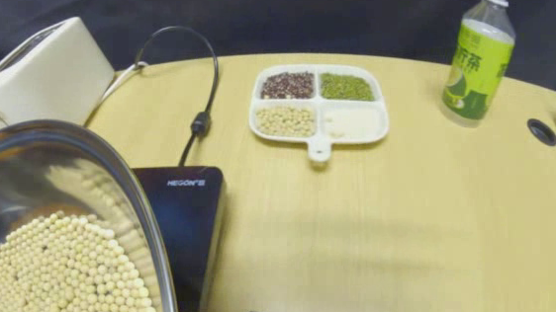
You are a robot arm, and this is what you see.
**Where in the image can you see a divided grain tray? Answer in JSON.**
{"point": [321, 104]}

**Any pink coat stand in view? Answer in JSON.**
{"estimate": false}

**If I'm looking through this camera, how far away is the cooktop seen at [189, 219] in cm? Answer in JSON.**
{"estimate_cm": 23.8}

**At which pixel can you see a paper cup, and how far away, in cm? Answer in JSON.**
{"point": null, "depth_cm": null}

